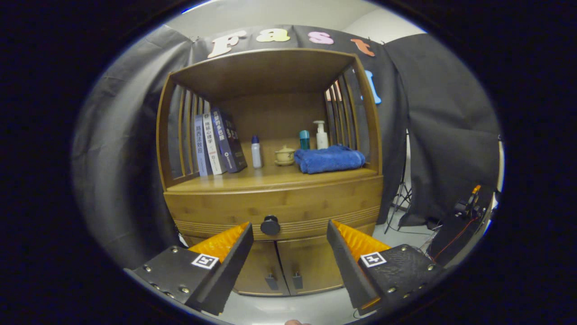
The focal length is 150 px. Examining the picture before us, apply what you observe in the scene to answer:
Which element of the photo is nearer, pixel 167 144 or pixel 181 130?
pixel 167 144

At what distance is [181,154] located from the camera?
350 millimetres

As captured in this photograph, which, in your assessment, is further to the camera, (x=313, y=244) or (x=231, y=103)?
(x=231, y=103)

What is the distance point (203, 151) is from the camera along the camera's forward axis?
0.44m

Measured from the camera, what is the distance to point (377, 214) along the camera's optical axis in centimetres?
31.5

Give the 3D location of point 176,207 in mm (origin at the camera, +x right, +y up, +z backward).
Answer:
(-277, -106, -261)

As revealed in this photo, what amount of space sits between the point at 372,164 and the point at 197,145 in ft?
1.79

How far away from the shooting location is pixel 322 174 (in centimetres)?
34.6

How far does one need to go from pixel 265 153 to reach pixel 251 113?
0.21 meters

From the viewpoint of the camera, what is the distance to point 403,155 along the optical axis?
2.744 ft

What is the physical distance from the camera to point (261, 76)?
408 millimetres

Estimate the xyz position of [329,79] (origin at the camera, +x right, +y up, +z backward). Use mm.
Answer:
(145, 390, -451)

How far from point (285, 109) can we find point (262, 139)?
0.612ft

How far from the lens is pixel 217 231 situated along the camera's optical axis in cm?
28.1

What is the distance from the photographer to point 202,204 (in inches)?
10.55

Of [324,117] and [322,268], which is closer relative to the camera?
[322,268]

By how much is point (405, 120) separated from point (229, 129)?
1.12 metres
